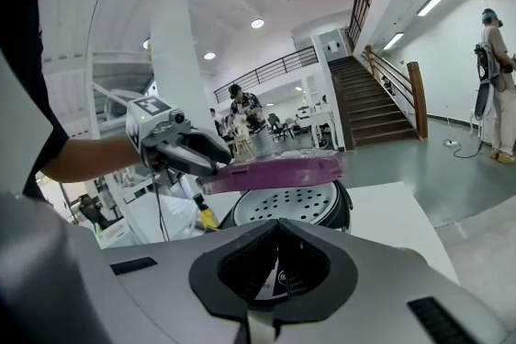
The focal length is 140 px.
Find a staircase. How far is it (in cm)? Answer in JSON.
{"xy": [376, 120], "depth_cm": 245.7}
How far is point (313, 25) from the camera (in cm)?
528.0
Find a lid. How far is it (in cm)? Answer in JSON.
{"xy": [309, 167], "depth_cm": 16.0}
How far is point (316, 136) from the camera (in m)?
2.646
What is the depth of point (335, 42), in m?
5.792
